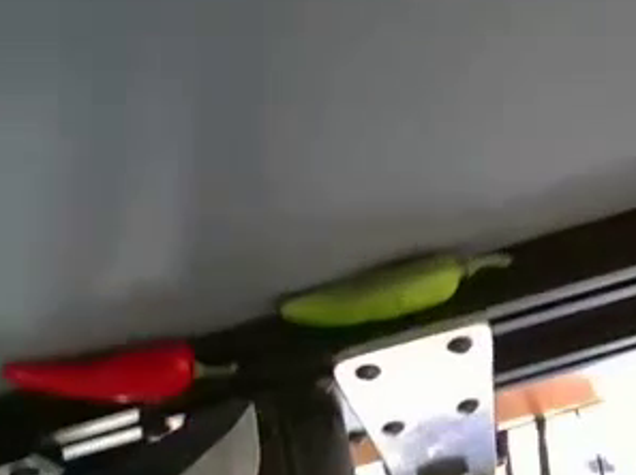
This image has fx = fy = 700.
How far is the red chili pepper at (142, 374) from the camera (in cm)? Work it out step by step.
Actual size ≈ 5.4 cm
Edge pixels: (26, 389), (207, 367)
Size in the image = √((207 - 26)² + (389 - 367)²) = 182 px
Distance = focal length × actual size / size in the image = 700 × 5.4 / 182 = 20.8 cm
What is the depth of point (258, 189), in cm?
17.1
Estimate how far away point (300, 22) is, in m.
0.134
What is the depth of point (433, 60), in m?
0.150
